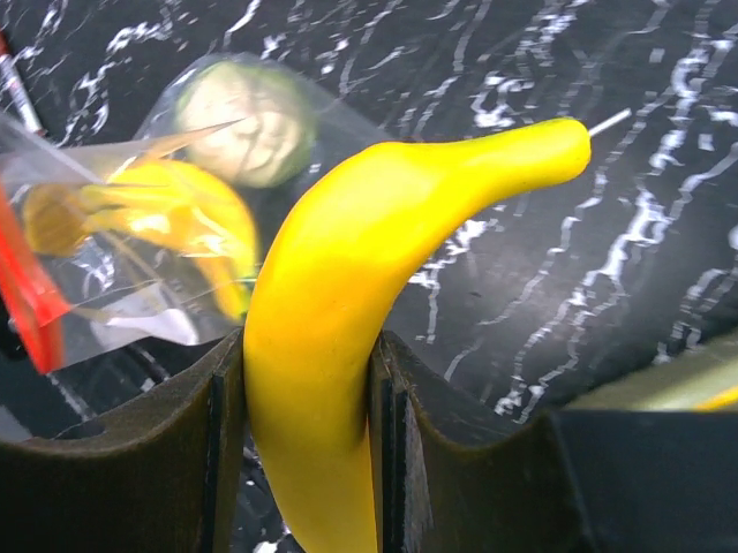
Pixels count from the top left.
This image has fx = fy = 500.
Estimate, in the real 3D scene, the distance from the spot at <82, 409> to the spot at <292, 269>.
40.3 centimetres
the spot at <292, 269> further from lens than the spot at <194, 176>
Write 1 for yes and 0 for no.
0
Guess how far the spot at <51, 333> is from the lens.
22.7 centimetres
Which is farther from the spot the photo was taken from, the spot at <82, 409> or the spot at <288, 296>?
the spot at <82, 409>
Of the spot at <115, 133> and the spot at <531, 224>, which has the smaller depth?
the spot at <531, 224>
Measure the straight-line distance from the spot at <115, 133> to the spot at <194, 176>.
20.4 centimetres
